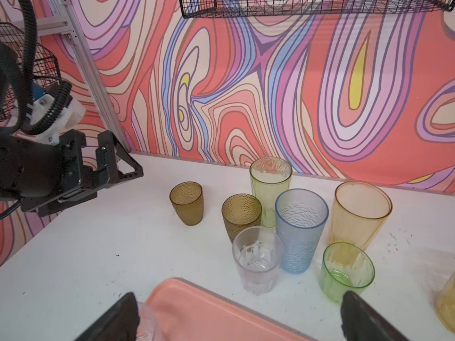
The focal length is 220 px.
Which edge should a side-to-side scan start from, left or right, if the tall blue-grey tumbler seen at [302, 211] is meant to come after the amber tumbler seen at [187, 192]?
left
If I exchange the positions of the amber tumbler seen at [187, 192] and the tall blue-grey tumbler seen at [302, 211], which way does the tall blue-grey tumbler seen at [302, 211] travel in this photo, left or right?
left
